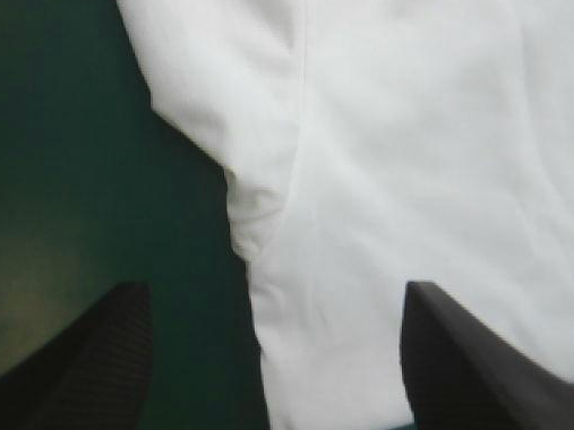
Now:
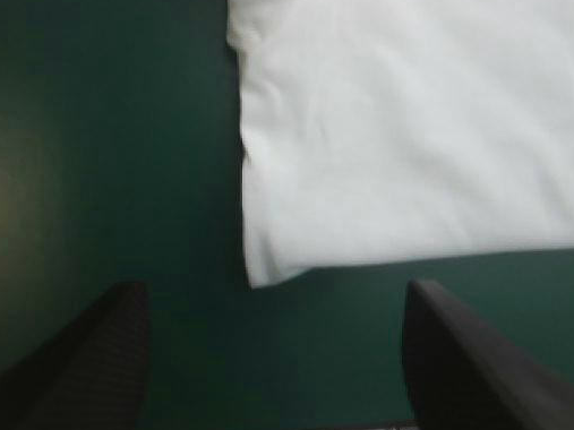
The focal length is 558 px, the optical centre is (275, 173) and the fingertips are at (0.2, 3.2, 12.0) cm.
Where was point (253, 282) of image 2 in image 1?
out of view
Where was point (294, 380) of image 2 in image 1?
out of view
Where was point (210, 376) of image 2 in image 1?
out of view
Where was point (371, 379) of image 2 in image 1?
out of view
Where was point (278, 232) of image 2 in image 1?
[298, 415]
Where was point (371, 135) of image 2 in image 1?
[363, 312]
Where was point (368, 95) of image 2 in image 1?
[355, 278]
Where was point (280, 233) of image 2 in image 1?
[300, 416]
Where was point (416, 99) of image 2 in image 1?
[396, 273]
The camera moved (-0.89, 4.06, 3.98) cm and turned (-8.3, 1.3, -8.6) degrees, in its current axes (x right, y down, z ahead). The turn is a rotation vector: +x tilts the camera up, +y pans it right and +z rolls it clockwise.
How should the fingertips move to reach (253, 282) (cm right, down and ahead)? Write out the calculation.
In image 1: out of view, so can't triangulate
Depth ≈ 18.4 cm
Right of the camera = (x - centre x) × depth / focal length = (253 - 275) × 18.4 / 558 = -0.7 cm
Down from the camera = (y - centre y) × depth / focal length = (282 - 173) × 18.4 / 558 = 3.6 cm
Offset = (right, down, depth) - fingertips = (-0.7, 3.6, 18.4) - (0.2, 3.2, 12.0) = (-0.9, 0.4, 6.4) cm
Between the fingers? no
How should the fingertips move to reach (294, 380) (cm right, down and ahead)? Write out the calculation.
In image 1: out of view, so can't triangulate
Depth ≈ 19.5 cm
Right of the camera = (x - centre x) × depth / focal length = (294 - 275) × 19.5 / 558 = 0.7 cm
Down from the camera = (y - centre y) × depth / focal length = (380 - 173) × 19.5 / 558 = 7.2 cm
Offset = (right, down, depth) - fingertips = (0.7, 7.2, 19.5) - (0.2, 3.2, 12.0) = (0.5, 4.0, 7.5) cm
Between the fingers? no
